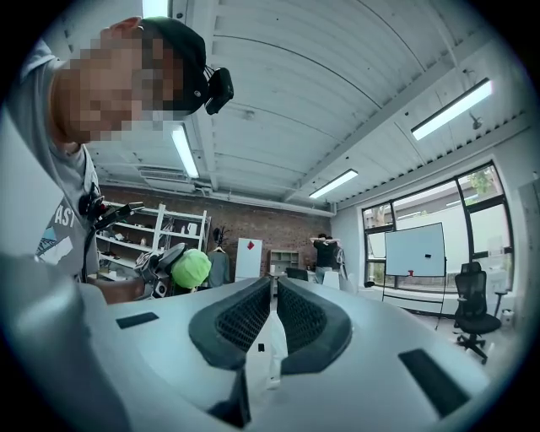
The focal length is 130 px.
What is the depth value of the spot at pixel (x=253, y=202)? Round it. The spot at pixel (x=253, y=202) sits about 320 centimeters away.
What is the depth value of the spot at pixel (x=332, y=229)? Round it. The spot at pixel (x=332, y=229) sits about 415 centimeters away.
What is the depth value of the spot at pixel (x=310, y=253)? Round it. The spot at pixel (x=310, y=253) sits about 376 centimeters away.
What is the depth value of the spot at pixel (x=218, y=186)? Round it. The spot at pixel (x=218, y=186) sits about 332 centimeters away.
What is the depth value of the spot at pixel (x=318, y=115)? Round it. The spot at pixel (x=318, y=115) sits about 124 centimeters away.
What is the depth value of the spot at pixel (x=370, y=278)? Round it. The spot at pixel (x=370, y=278) sits about 275 centimeters away.
